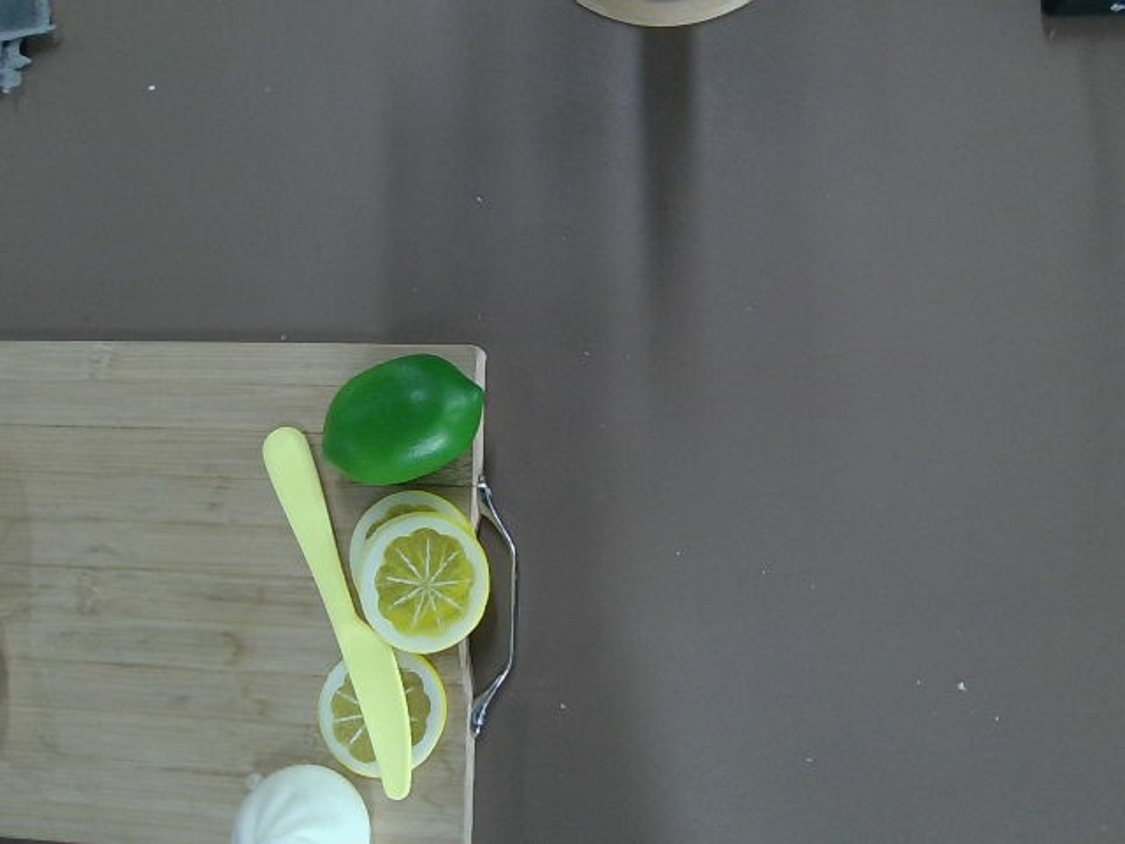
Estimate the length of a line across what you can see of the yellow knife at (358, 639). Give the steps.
Real span ~ 16.8 cm
Edges: (281, 427), (410, 781)
Apparent span = sqrt((410 - 281)**2 + (781 - 427)**2) = 377 px
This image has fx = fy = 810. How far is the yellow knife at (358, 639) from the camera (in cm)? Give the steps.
Distance = focal length * real span / apparent span = 810 * 16.8 / 377 = 36.1 cm
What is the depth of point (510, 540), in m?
0.376
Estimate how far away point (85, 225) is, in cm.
41.4
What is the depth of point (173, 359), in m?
0.388
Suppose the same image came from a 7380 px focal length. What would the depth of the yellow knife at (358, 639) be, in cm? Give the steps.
Distance = focal length * real span / apparent span = 7380 * 16.8 / 377 = 328.9 cm
